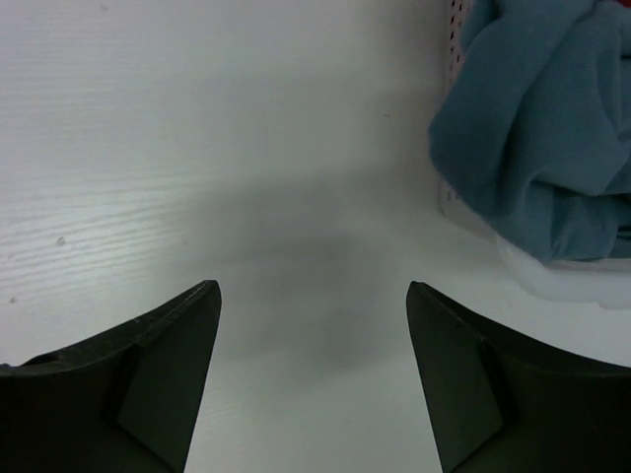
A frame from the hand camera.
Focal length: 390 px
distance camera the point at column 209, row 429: The depth of the point at column 209, row 429 is 0.234 meters.
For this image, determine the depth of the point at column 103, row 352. The distance between the camera and the point at column 103, row 352 comes out to 0.080 meters.
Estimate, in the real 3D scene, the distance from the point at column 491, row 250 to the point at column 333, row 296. The point at column 491, row 250 and the point at column 333, row 296 sit about 0.128 meters from each other.
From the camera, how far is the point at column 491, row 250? The distance between the camera and the point at column 491, row 250 comes out to 0.289 meters.
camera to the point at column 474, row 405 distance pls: The distance between the lens and the point at column 474, row 405 is 0.085 meters.
